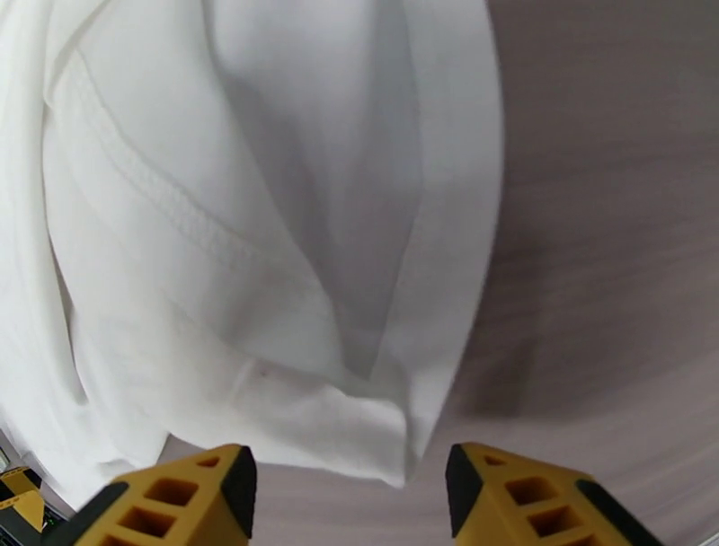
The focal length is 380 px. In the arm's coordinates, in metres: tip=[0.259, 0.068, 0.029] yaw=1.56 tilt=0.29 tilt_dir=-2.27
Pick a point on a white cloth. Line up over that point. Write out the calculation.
White cloth: pixel (251, 189)
Going straight down, the gripper lands at: (382, 420)
Offset right in the image ≈ -0.035 m
Offset up in the image ≈ 0.068 m
Image right, in the arm's axes = (cos(yaw), sin(yaw)) = (cos(1.56), sin(1.56)) = (0.011, 1.000)
Image up, in the arm's axes = (-sin(yaw), cos(yaw)) = (-1.000, 0.011)
Move = offset right * image right + offset up * image up = -0.035 * (0.011, 1.000) + 0.068 * (-1.000, 0.011) = (-0.068, -0.034) m
Goal = tip + move = (0.259, 0.068) + (-0.068, -0.034) = (0.191, 0.034) m
Length of the move = sqrt((-0.068)^2 + (-0.034)^2) = 0.076 m
Lined up before moving (within 0.02 m)? 0.076 >= 0.02, so no
